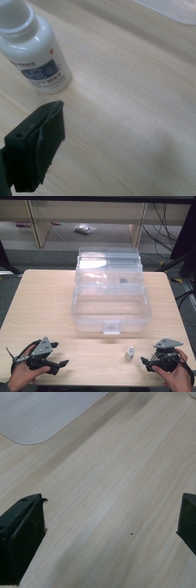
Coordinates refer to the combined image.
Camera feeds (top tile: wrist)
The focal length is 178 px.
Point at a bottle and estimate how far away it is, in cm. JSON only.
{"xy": [30, 53], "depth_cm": 9.2}
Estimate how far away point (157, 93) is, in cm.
13.7
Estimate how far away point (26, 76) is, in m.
0.111
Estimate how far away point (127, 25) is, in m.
0.162
